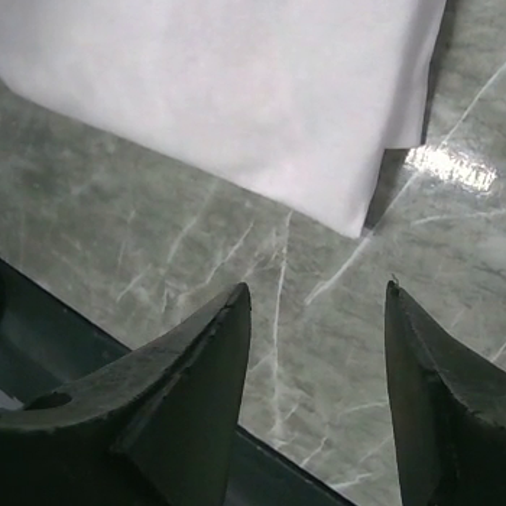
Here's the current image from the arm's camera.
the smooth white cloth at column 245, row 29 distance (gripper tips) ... 5.8 inches
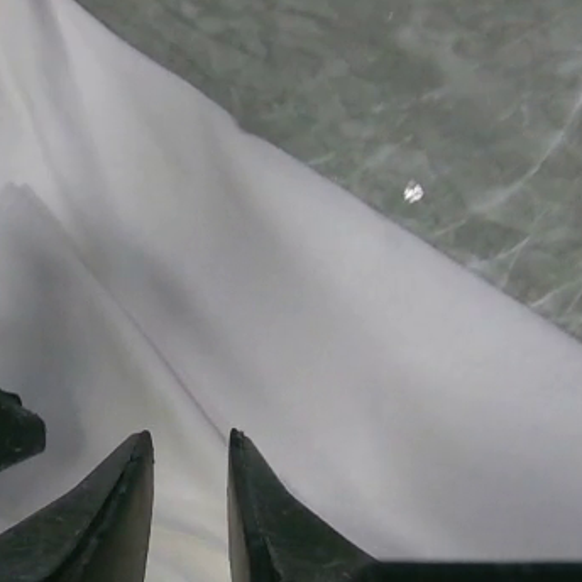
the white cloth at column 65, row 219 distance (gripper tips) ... 6.9 inches
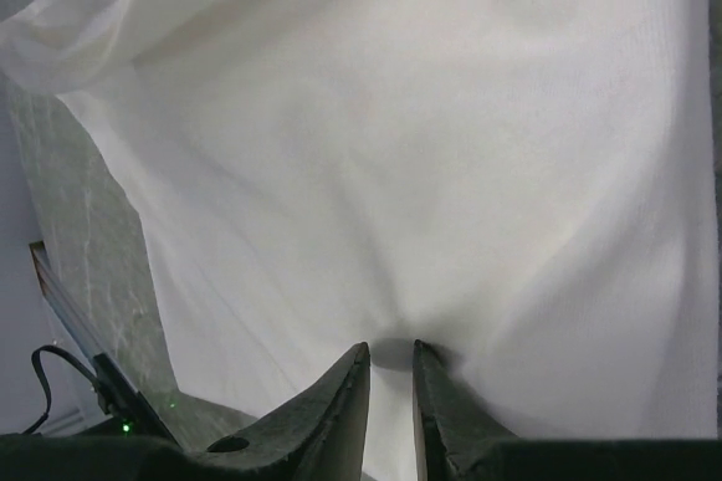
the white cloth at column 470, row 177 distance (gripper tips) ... 2.4 inches
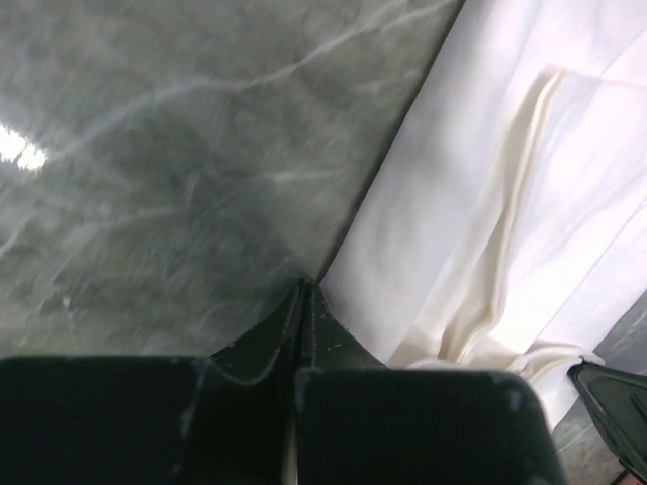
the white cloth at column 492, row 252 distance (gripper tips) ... 3.3 inches
